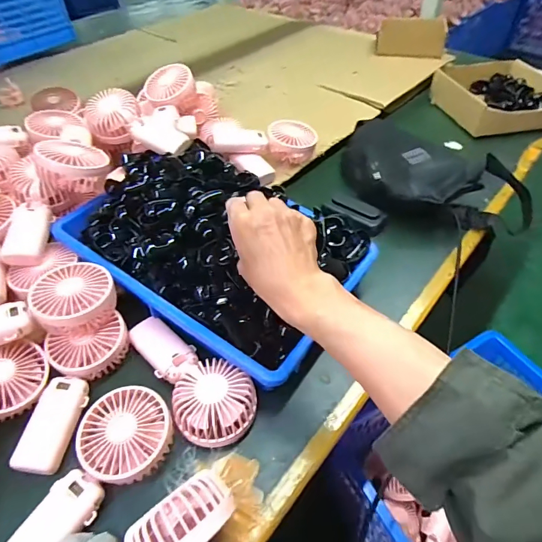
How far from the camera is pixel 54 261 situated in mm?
498

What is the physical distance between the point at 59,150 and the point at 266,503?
1.565 feet

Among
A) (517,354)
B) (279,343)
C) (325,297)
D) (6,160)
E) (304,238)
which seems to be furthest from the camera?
(517,354)

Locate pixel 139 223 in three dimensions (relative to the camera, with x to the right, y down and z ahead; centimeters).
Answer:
(-16.6, -5.9, 49.9)

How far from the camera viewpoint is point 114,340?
46.0 centimetres

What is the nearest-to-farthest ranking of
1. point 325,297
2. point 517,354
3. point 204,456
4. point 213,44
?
point 325,297 < point 204,456 < point 517,354 < point 213,44

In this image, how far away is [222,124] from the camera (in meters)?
0.683

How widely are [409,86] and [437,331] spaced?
2.004 feet

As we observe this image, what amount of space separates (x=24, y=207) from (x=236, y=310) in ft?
1.041

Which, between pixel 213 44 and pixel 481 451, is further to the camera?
pixel 213 44

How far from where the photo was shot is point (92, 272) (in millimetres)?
464

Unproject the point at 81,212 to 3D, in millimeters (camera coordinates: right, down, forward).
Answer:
(-261, -80, 544)

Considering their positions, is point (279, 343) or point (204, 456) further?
point (279, 343)

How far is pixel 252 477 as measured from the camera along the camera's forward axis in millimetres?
394

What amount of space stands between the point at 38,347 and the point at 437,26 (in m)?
1.098

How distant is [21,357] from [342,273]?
0.381 m

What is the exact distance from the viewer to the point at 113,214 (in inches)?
19.91

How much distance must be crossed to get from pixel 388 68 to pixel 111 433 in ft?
3.108

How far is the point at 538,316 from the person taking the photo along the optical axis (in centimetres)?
141.8

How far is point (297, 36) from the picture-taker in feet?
3.754

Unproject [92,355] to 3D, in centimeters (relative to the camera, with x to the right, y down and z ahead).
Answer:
(-20.4, 9.6, 45.2)

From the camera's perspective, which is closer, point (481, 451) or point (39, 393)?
point (481, 451)

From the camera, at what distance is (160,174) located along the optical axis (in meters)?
0.551
